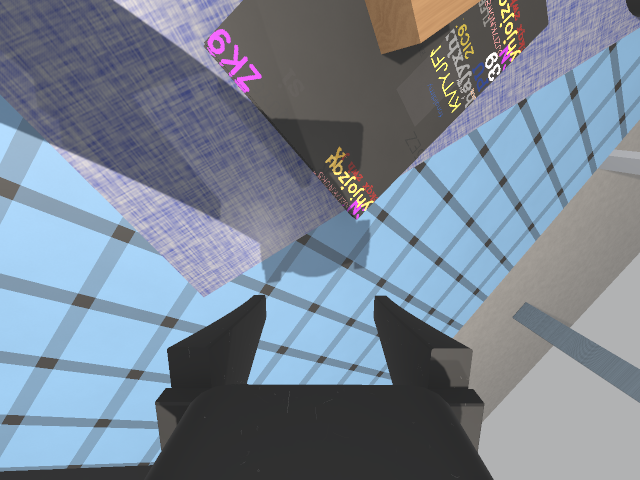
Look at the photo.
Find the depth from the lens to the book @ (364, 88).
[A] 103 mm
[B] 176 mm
B
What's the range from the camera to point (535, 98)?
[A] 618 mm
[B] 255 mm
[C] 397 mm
B
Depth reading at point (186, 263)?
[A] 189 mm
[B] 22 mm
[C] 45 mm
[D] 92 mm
A
